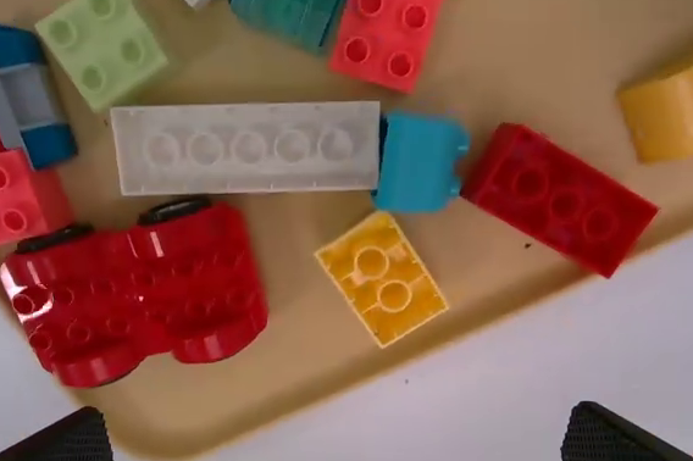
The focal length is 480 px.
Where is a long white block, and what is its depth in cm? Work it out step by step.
Pixel: (249, 148)
Edges: (245, 104), (247, 193)
Size in the image = sqrt((247 - 245)**2 + (193 - 104)**2) = 89 px
Physical size ~ 3.3 cm
Distance from the camera = focal length * physical size / size in the image = 480 * 3.3 / 89 = 17.8 cm
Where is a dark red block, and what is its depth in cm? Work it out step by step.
Pixel: (559, 198)
Edges: (482, 154), (632, 246)
Size in the image = sqrt((632 - 482)**2 + (246 - 154)**2) = 176 px
Physical size ~ 6.8 cm
Distance from the camera = focal length * physical size / size in the image = 480 * 6.8 / 176 = 18.5 cm
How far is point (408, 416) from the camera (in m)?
0.231
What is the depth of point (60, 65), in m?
0.180
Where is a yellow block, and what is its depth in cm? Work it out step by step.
Pixel: (382, 279)
Edges: (351, 231), (414, 329)
Size in the image = sqrt((414 - 351)**2 + (329 - 231)**2) = 117 px
Physical size ~ 4.7 cm
Distance from the camera = focal length * physical size / size in the image = 480 * 4.7 / 117 = 19.3 cm
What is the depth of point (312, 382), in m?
0.222
